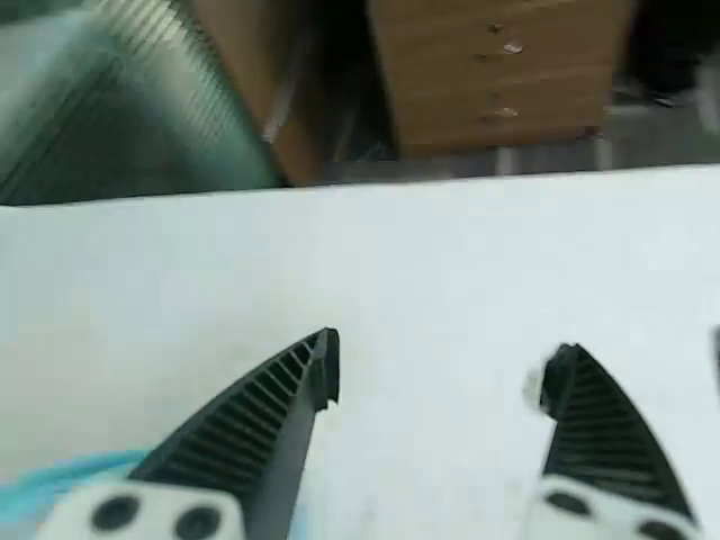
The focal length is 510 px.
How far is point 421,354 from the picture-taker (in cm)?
38.3

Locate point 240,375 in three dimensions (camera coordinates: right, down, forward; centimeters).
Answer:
(-10.7, 8.5, 41.1)

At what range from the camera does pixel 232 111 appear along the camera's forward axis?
1.279 metres

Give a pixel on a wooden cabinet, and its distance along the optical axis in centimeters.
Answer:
(495,69), 132.0 centimeters

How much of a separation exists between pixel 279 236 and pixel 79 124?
0.634 meters

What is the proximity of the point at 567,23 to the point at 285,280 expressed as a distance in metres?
1.084

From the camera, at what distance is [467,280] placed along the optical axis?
407 millimetres

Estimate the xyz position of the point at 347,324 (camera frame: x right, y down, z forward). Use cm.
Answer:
(-2.1, 4.4, 41.2)

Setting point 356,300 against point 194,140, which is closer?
point 356,300

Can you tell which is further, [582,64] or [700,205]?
[582,64]

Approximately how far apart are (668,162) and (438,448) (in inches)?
51.72

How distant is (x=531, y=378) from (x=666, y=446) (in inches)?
3.47

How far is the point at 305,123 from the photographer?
161.5cm

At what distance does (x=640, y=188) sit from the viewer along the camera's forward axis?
413 mm

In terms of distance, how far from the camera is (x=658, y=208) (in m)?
0.400

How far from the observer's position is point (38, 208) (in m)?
0.591

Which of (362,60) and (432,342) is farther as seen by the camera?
(362,60)

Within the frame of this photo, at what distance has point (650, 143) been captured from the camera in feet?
4.580
